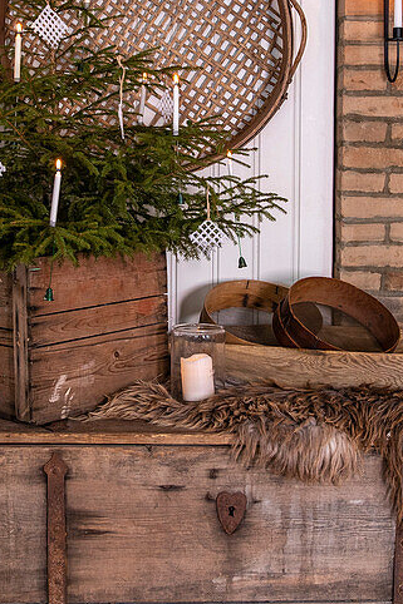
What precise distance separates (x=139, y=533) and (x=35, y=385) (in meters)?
0.39

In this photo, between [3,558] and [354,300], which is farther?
[354,300]

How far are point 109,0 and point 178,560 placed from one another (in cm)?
143

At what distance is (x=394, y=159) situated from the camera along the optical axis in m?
2.63

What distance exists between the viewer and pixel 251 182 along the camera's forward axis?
261cm

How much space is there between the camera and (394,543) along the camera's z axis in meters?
2.25

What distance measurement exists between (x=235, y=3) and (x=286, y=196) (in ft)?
1.81

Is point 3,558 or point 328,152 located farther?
point 328,152

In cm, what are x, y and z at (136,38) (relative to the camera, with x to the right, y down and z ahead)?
(-18, -72, 257)

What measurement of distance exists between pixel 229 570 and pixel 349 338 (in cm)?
71

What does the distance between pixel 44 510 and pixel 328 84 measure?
135cm

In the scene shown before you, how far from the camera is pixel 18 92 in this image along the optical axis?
7.17 ft

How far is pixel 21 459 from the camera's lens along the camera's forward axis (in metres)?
2.17

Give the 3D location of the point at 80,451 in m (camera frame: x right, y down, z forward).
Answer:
(-0.26, 0.32, 2.18)

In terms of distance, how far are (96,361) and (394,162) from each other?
0.99 metres

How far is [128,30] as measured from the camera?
257cm

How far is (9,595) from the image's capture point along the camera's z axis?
2.21m

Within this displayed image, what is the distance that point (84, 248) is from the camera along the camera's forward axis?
2114 millimetres

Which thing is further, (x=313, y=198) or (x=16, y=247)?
(x=313, y=198)

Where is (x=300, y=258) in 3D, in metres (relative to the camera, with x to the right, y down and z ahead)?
(0.28, -0.12, 2.73)

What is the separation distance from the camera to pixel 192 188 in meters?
2.67
